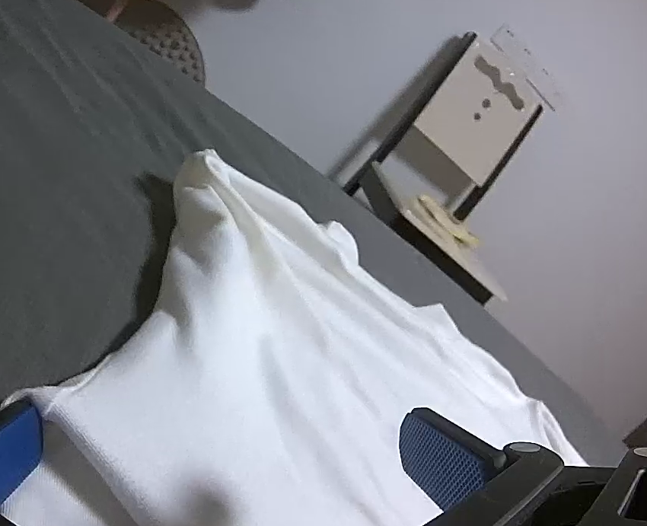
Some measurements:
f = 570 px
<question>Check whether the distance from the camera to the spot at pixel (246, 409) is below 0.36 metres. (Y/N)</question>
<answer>Y</answer>
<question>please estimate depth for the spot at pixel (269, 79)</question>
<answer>1.6 metres</answer>
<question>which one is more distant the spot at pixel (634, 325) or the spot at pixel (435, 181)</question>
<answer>the spot at pixel (634, 325)</answer>
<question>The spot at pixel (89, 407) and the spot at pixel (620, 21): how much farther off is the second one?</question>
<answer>1.4 metres</answer>
